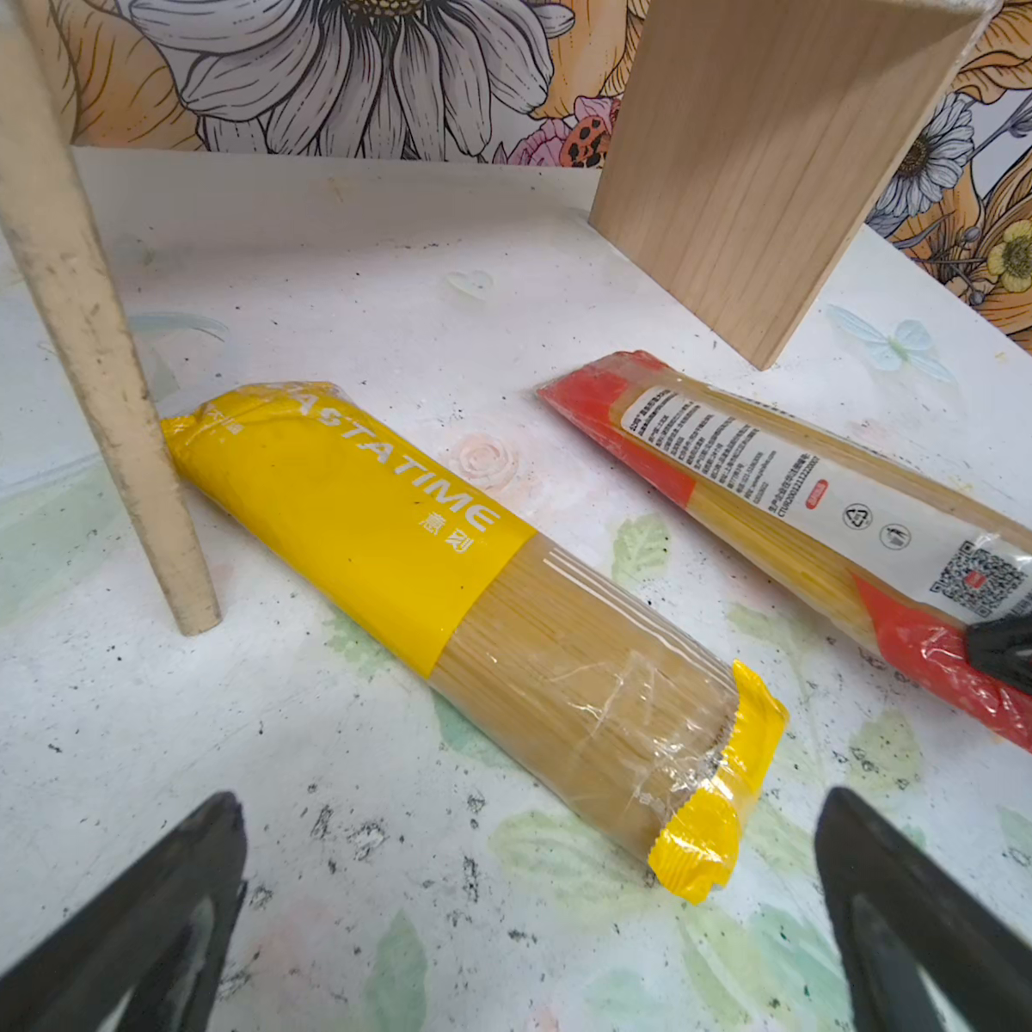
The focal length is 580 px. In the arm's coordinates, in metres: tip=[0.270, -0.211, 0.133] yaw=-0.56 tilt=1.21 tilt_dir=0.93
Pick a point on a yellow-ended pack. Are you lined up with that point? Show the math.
Yellow-ended pack: at (649, 728)
Where the gripper would land if lowered vertically: (443, 944)
Gap right in the image ~ 0.063 m
Gap up in the image ~ 0.055 m
Image right, in the arm's axes = (cos(yaw), sin(yaw)) = (cos(-0.56), sin(-0.56)) = (0.847, -0.531)
Image up, in the arm's axes = (-sin(yaw), cos(yaw)) = (0.531, 0.847)
Move = gap right * image right + gap up * image up = 0.063 * (0.847, -0.531) + 0.055 * (0.531, 0.847) = (0.083, 0.013) m
Goal = tip + move = (0.270, -0.211) + (0.083, 0.013) = (0.353, -0.198) m
Length of the move = sqrt(0.083**2 + 0.013**2) = 0.084 m
Lined up (within 0.02 m)? 0.084 >= 0.02, so no
